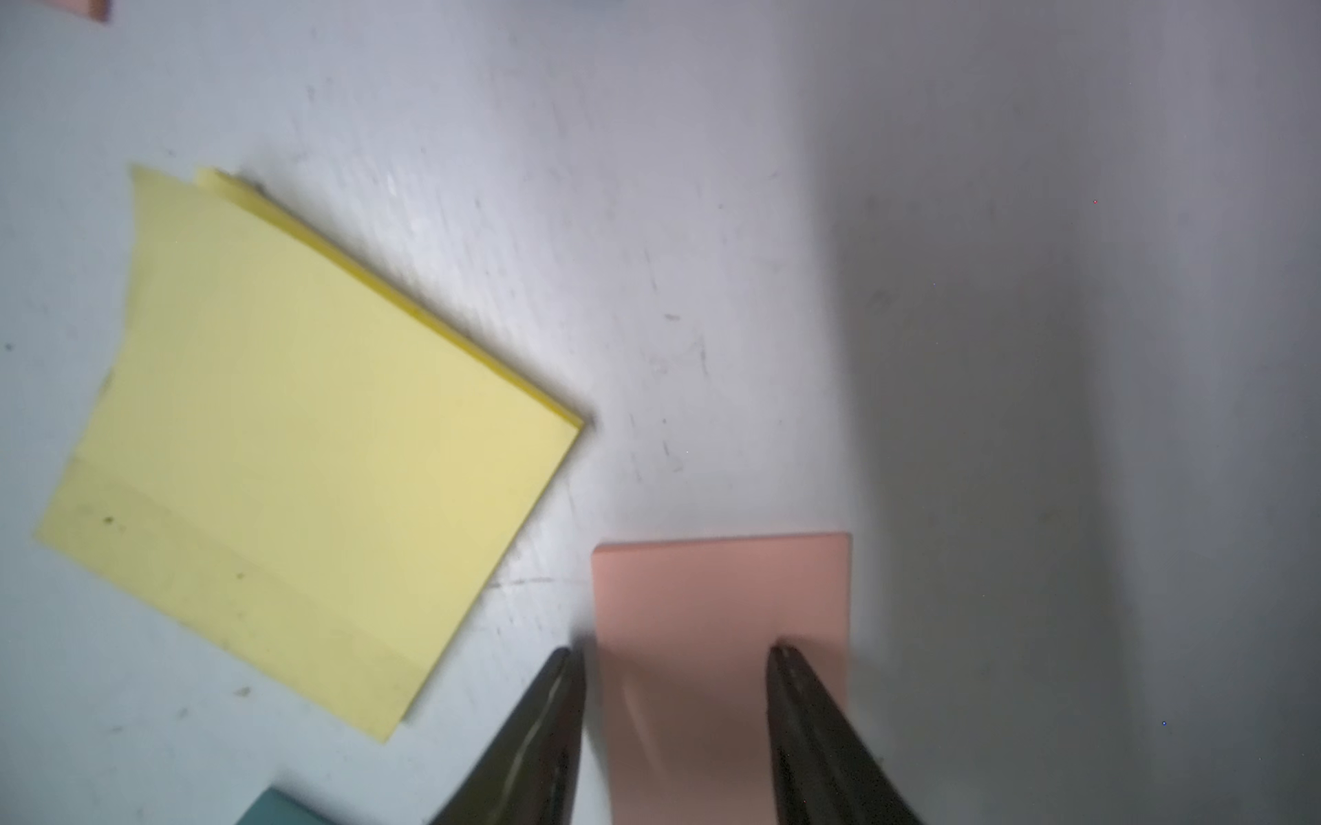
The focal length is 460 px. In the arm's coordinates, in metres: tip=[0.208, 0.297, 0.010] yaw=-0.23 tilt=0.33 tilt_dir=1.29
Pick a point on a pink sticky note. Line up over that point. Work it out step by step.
Pink sticky note: pixel (699, 606)
Going straight down, the gripper lands at: (667, 663)
Gap right in the image ≈ 0.006 m
Gap up in the image ≈ 0.012 m
Image right, in the arm's axes = (cos(yaw), sin(yaw)) = (cos(-0.23), sin(-0.23)) = (0.974, -0.228)
Image up, in the arm's axes = (-sin(yaw), cos(yaw)) = (0.228, 0.974)
Move = gap right * image right + gap up * image up = 0.006 * (0.974, -0.228) + 0.012 * (0.228, 0.974) = (0.009, 0.010) m
Goal = tip + move = (0.208, 0.297) + (0.009, 0.010) = (0.217, 0.307) m
Length of the move = sqrt(0.009^2 + 0.010^2) = 0.013 m
Lined up before moving (within 0.02 m)? 0.013 < 0.02, so yes
